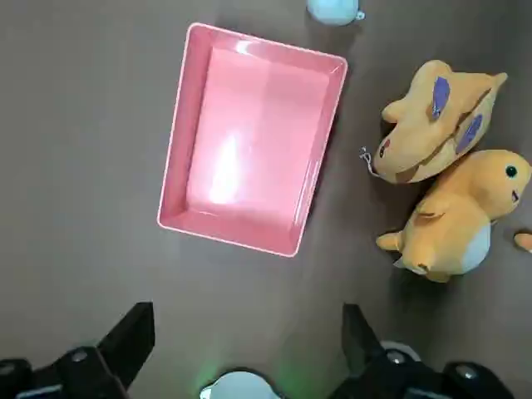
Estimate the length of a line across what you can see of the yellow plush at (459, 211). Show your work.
Real size: about 12.0 cm
Opposite edges: (434, 186), (489, 241)
Size in the image = sqrt((489 - 434)^2 + (241 - 186)^2) = 78 px
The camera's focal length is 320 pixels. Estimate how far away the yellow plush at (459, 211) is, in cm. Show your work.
Depth = focal length * real size / size in the image = 320 * 12.0 / 78 = 49.2 cm
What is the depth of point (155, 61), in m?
0.577
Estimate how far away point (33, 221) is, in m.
0.654
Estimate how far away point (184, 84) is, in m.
0.496
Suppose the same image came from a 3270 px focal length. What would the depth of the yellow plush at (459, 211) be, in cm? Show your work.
Depth = focal length * real size / size in the image = 3270 * 12.0 / 78 = 503.1 cm
